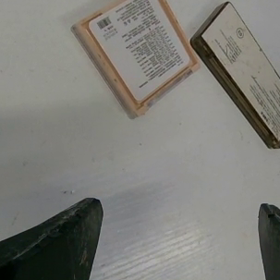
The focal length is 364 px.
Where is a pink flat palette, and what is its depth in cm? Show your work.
Pixel: (137, 46)
Opposite edges: (112, 3), (164, 92)
Span in the image = sqrt((164 - 112)^2 + (92 - 3)^2) = 103 px
Real span ≈ 6.6 cm
Depth = focal length * real span / span in the image = 364 * 6.6 / 103 = 23.3 cm
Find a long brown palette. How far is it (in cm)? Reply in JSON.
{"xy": [246, 74], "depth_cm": 30.8}
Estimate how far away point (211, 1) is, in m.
0.30
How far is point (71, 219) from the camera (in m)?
0.12
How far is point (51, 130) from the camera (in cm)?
22.0
